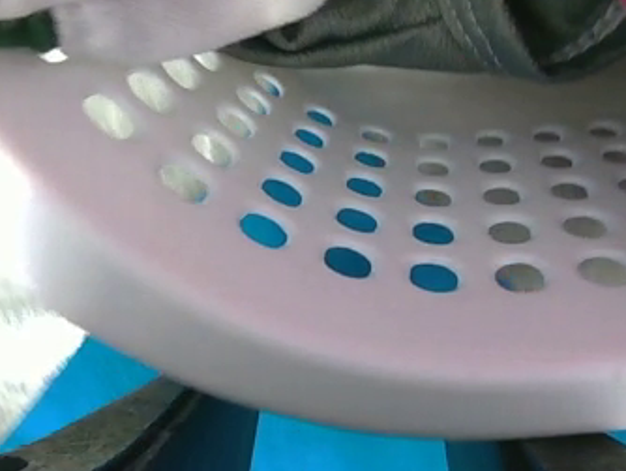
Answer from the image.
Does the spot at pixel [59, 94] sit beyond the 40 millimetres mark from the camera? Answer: Yes
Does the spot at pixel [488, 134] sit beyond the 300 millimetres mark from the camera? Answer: No
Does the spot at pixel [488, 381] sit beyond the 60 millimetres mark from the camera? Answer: Yes
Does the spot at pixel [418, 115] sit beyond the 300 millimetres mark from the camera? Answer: No
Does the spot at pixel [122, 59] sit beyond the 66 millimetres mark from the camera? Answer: Yes
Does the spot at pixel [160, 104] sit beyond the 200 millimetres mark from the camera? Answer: No
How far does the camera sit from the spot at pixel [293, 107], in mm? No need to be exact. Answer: 140 millimetres
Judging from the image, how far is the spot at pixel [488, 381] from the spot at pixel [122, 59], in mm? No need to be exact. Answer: 61 millimetres
